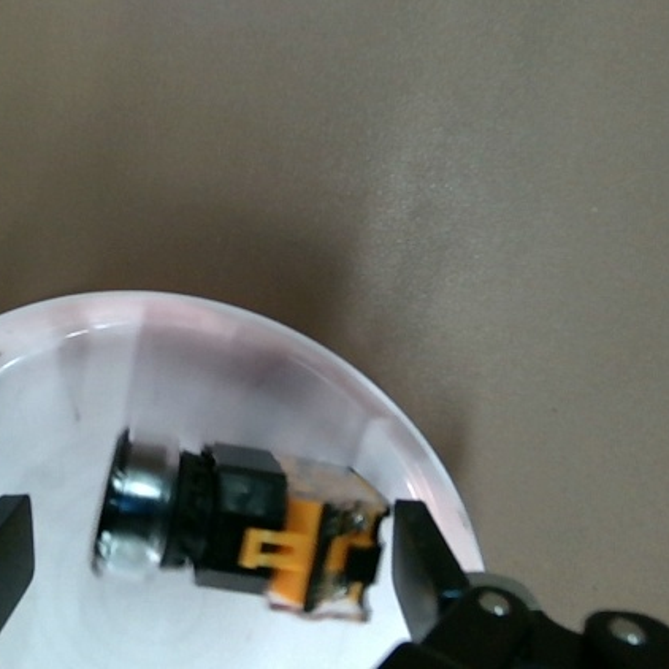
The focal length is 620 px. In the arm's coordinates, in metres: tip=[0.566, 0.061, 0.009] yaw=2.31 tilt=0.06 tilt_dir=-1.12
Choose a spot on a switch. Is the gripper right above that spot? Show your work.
Switch: at (248, 528)
Going straight down, the gripper lands at: (218, 514)
Offset right in the image ≈ 0.010 m
Offset up in the image ≈ 0.006 m (measured parallel to the ground, though from here the point appears below the landing spot)
Image right, in the arm's axes = (cos(yaw), sin(yaw)) = (cos(2.31), sin(2.31)) = (-0.674, 0.739)
Image up, in the arm's axes = (-sin(yaw), cos(yaw)) = (-0.739, -0.674)
Move = offset right × image right + offset up × image up = 0.010 × (-0.674, 0.739) + 0.006 × (-0.739, -0.674) = (-0.011, 0.003) m
Goal = tip + move = (0.566, 0.061) + (-0.011, 0.003) = (0.555, 0.064) m
Length of the move = √((-0.011)² + 0.003²) = 0.011 m
Lined up (within 0.02 m)? 0.011 < 0.02, so yes
